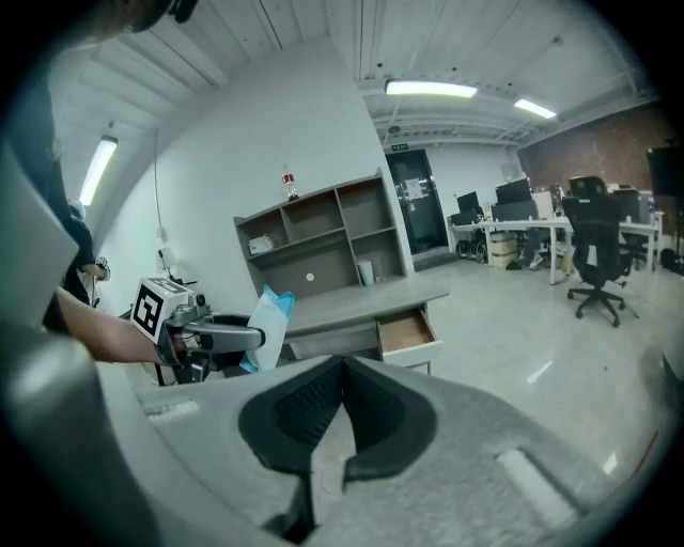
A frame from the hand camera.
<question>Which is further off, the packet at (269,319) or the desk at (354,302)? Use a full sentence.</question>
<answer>Comparing the packet at (269,319) with the desk at (354,302), the object at greater depth is the desk.</answer>
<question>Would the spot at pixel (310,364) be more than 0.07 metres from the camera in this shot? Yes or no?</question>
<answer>Yes.</answer>
